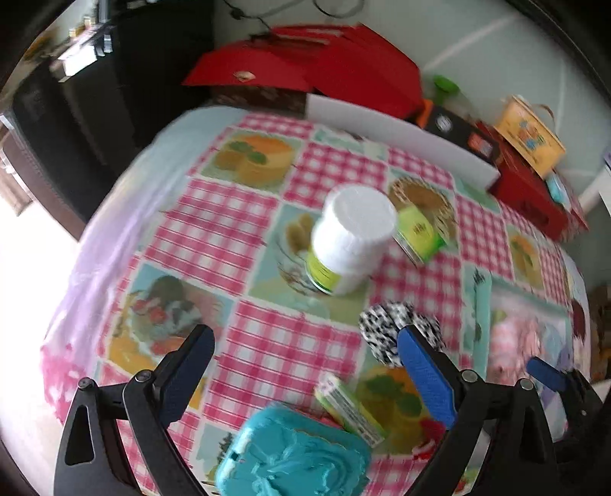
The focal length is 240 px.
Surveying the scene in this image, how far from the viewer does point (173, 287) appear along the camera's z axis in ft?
0.670

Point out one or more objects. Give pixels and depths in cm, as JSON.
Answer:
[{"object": "green packet", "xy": [418, 233], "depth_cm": 23.8}, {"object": "green label", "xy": [323, 273], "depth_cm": 18.6}]

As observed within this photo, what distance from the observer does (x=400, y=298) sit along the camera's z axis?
0.228 m

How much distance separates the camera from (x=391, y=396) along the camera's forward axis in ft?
0.601

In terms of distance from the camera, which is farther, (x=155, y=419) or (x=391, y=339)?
(x=391, y=339)

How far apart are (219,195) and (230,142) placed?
10.4cm

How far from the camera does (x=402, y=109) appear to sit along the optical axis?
1.026ft

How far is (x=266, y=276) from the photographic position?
8.83 inches

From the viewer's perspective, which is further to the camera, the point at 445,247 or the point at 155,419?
the point at 445,247

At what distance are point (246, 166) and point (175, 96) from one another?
0.378 meters

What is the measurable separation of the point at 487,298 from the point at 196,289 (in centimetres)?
31.2

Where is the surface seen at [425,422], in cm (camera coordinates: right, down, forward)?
(12.0, 15.8, 16.9)

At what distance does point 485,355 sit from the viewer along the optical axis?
6.93 inches

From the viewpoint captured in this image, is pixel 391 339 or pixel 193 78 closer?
pixel 391 339

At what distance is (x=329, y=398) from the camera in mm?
143

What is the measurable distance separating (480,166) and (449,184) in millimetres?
122

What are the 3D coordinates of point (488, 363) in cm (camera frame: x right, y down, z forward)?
(20.5, 11.3, 18.3)

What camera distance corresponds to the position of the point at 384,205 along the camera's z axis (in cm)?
15.0
